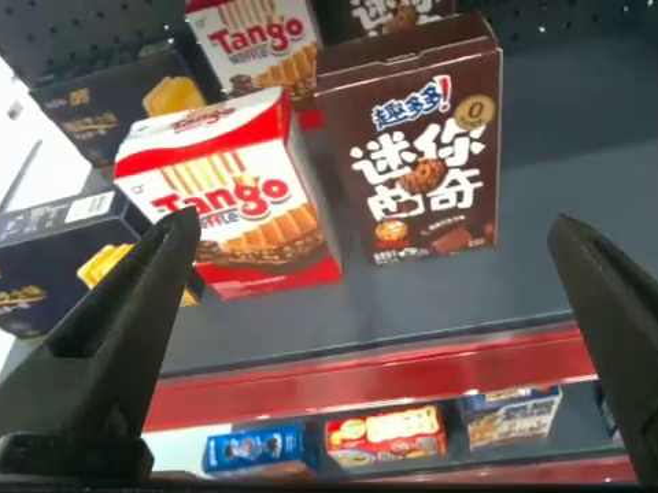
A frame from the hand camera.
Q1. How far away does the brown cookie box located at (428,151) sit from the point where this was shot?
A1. That's 0.246 m.

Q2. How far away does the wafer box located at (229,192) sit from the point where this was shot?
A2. That's 0.252 m.

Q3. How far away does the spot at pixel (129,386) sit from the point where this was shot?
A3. That's 0.087 m.

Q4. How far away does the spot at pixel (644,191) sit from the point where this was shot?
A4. That's 0.310 m.

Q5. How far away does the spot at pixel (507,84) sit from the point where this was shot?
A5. That's 0.412 m.

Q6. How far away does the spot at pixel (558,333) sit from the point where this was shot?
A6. That's 0.268 m.

